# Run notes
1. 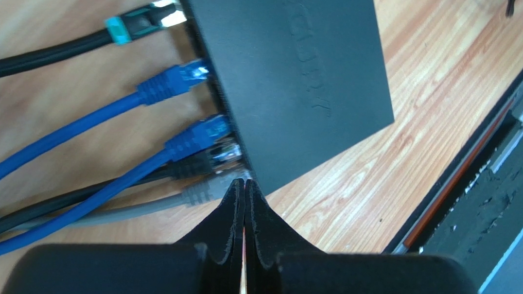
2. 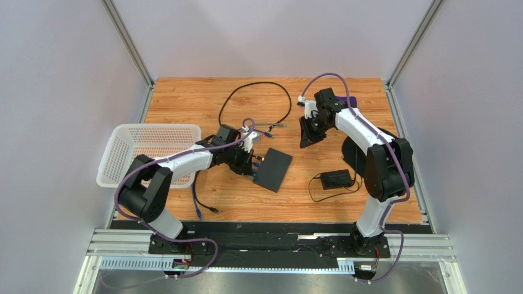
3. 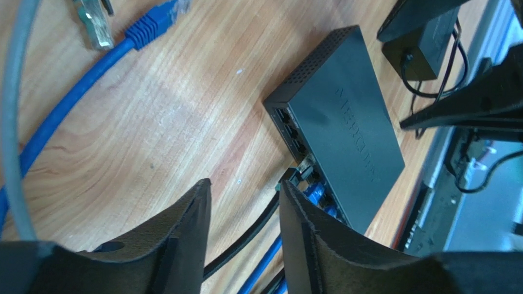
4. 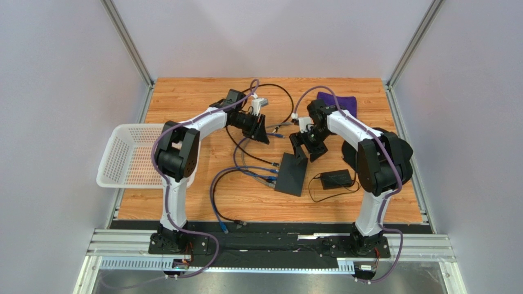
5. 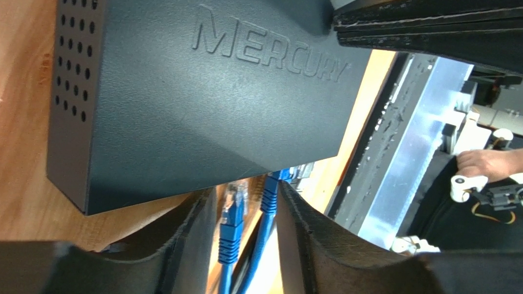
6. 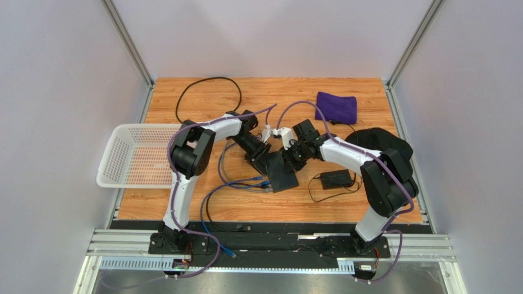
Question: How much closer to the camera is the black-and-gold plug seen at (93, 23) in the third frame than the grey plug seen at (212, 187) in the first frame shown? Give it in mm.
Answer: 25 mm

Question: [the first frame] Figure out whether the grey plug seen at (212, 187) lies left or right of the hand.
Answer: left

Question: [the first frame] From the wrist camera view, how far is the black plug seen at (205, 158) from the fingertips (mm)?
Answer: approx. 29 mm

